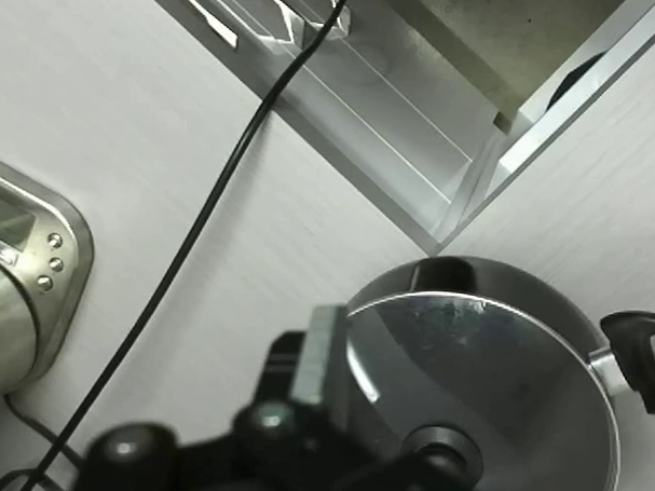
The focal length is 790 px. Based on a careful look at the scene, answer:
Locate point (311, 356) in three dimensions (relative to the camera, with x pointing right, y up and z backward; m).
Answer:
(-0.003, -0.019, -0.136)

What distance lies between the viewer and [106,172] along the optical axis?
717mm

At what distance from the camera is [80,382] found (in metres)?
0.818

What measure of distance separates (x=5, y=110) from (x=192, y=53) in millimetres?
190

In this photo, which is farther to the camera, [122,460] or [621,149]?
[621,149]

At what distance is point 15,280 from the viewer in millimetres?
750

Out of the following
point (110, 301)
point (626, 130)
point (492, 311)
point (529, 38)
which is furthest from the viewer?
point (529, 38)

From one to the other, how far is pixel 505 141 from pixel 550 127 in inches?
22.04

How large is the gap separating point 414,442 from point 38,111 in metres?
0.433

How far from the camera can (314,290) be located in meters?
0.695

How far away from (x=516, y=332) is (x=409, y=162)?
1.014ft

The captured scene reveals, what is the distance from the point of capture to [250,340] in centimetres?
73.4

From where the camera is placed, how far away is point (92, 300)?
0.776 m

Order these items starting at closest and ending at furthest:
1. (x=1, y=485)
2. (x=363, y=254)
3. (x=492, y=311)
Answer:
(x=492, y=311)
(x=363, y=254)
(x=1, y=485)

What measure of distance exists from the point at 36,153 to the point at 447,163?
0.419 metres

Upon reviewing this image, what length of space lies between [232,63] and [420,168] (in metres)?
0.232

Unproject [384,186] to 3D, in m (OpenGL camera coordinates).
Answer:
(0.051, 0.052, -0.694)

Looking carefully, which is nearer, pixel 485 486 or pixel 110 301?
pixel 485 486

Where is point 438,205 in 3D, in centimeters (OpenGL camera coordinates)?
(10.6, 3.8, -74.4)

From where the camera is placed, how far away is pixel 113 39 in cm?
66.9

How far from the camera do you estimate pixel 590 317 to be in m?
0.639

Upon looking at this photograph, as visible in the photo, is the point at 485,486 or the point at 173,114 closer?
the point at 485,486

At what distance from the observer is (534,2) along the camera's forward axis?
1425 millimetres
